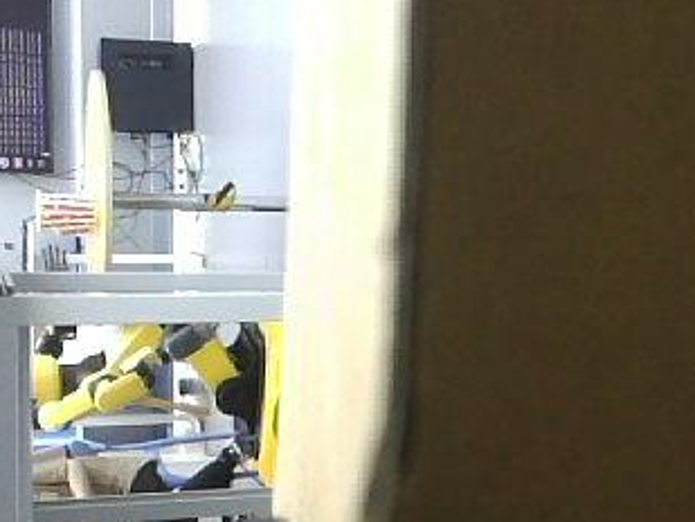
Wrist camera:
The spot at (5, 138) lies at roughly 500 cm from the camera.
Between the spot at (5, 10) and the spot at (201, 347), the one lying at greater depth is the spot at (5, 10).
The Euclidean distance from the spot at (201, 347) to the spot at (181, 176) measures 174 cm.
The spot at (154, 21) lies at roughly 509 cm from the camera.
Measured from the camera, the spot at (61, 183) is 509 cm away.
